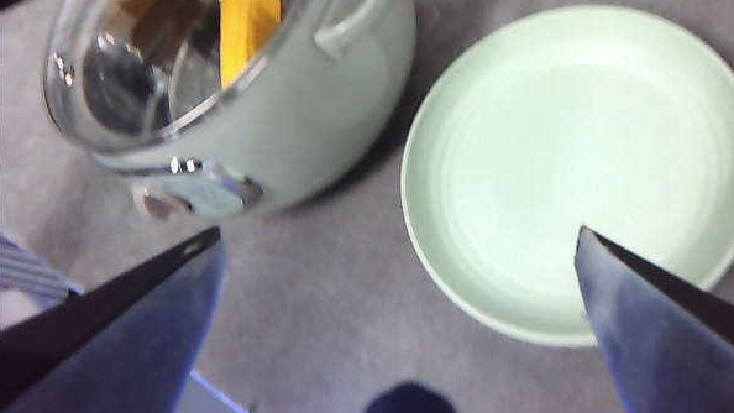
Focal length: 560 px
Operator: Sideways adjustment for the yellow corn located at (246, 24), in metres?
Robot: left by 0.111 metres
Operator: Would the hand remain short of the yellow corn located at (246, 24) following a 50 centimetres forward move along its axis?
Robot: no
